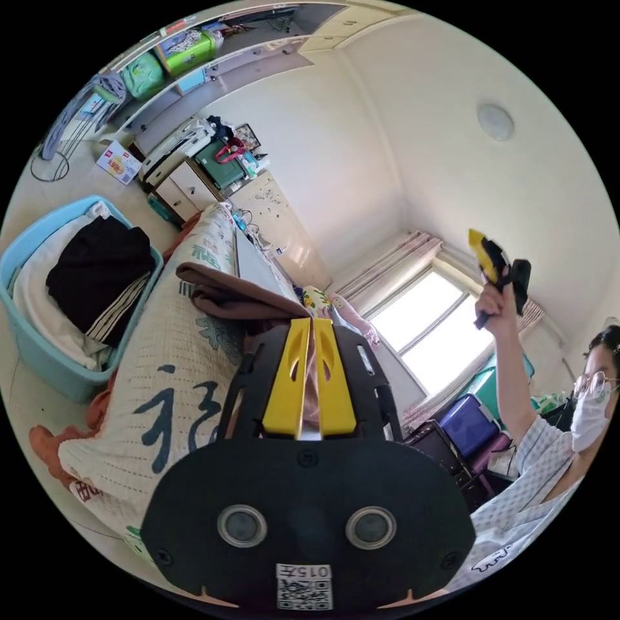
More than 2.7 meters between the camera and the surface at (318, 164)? no
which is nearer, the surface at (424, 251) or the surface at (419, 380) Should be the surface at (419, 380).
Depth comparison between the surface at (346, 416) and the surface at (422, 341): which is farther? It's the surface at (422, 341).
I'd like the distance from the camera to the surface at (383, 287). Looks like 2.40 meters.
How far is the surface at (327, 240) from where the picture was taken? 2.54 meters or so.
